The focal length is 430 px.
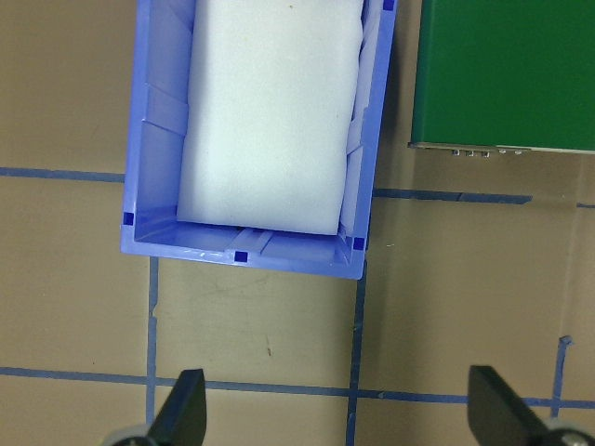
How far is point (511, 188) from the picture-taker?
48.2 cm

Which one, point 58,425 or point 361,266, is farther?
point 58,425

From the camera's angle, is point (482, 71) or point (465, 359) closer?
point (482, 71)

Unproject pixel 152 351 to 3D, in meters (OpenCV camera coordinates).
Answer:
(-0.178, 0.154, 0.516)

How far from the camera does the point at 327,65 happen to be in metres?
0.44

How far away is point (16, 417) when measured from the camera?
531mm

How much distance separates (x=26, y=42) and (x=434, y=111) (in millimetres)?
450

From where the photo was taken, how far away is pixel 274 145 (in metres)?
0.45

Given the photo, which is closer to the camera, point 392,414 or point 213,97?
point 213,97

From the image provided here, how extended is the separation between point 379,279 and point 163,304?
25.6cm

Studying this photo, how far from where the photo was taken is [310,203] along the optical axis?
0.46m

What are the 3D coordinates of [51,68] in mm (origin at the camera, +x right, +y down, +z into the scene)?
(-280, -174, 481)

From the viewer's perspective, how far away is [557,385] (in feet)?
1.66

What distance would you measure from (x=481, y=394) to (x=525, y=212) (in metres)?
0.41

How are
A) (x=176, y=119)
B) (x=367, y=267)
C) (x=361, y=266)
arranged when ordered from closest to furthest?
(x=361, y=266) → (x=176, y=119) → (x=367, y=267)

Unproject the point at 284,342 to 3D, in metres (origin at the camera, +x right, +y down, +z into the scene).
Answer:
(-0.019, 0.141, 0.510)

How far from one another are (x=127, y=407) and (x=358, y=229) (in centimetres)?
37.9

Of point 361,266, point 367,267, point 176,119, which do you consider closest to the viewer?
point 361,266

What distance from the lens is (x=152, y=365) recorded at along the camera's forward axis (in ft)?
1.70

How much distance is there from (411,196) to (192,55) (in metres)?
0.28

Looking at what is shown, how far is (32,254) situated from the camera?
19.93 inches

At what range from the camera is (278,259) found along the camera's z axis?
35.8cm

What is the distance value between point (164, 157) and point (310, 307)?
9.24 inches
